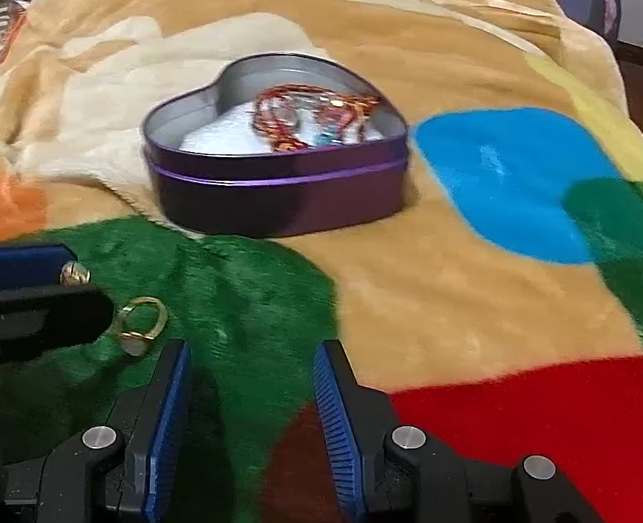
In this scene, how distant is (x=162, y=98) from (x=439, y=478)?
0.236m

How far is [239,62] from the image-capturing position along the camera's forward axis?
7.70 inches

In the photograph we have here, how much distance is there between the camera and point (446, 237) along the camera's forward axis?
0.518 feet

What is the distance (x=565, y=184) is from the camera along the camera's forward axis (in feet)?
0.579

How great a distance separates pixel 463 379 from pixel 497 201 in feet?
0.269

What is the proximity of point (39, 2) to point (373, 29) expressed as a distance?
21.15 inches

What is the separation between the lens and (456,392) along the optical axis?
11.8 cm

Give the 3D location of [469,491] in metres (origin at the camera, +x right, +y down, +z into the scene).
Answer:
(0.029, 0.042, 0.072)

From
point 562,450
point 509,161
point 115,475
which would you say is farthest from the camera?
point 509,161

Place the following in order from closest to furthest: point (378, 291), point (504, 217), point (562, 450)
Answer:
point (562, 450) < point (378, 291) < point (504, 217)

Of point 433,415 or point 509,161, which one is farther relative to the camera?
point 509,161

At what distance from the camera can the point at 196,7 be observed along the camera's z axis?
0.269 m

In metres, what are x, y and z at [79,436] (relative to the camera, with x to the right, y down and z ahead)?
(-0.045, 0.035, 0.072)

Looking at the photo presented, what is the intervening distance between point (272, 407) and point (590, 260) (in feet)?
0.419

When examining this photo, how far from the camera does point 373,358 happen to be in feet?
0.417

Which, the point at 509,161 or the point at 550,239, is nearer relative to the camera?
the point at 550,239

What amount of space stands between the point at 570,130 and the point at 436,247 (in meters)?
0.122

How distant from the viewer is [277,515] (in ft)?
0.333

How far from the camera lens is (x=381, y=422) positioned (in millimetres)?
87

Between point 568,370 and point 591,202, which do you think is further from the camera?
point 591,202

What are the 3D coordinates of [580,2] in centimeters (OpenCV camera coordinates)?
(79.4, -72.1, 96.5)

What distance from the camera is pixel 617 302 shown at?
0.135 m

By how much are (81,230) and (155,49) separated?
0.161 m
